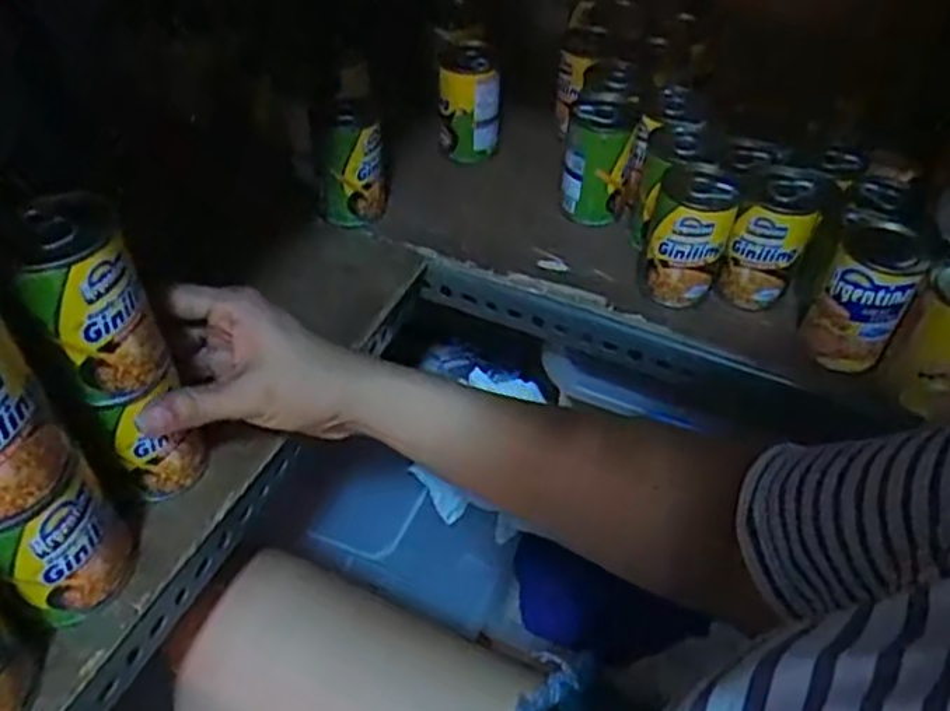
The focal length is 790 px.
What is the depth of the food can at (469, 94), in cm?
67.3
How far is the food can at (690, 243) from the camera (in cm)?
54.5
